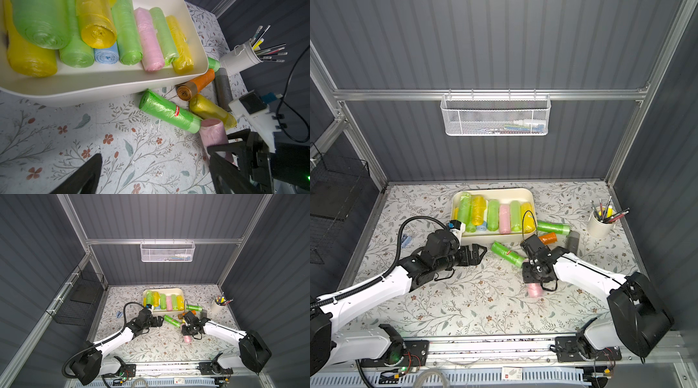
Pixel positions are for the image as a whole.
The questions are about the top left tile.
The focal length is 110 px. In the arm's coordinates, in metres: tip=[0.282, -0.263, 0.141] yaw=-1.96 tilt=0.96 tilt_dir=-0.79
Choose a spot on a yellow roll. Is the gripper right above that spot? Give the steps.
Yellow roll: pixel (209, 109)
Where the gripper would land: (121, 151)
Error right in the image ≈ 0.206 m
Error up in the image ≈ 0.089 m
Image right, in the arm's axes = (cos(yaw), sin(yaw)) = (cos(-1.96), sin(-1.96)) = (-0.379, -0.925)
Image up, in the arm's axes = (-sin(yaw), cos(yaw)) = (0.925, -0.379)
Move = error right × image right + error up × image up = 0.206 × (-0.379, -0.925) + 0.089 × (0.925, -0.379) = (0.004, -0.224) m
New position = tip + move = (0.282, -0.263) + (0.004, -0.224) = (0.286, -0.487) m
Length of the move = √(0.004² + (-0.224)²) = 0.224 m
Lined up (within 0.02 m)? 0.224 ≥ 0.02, so no
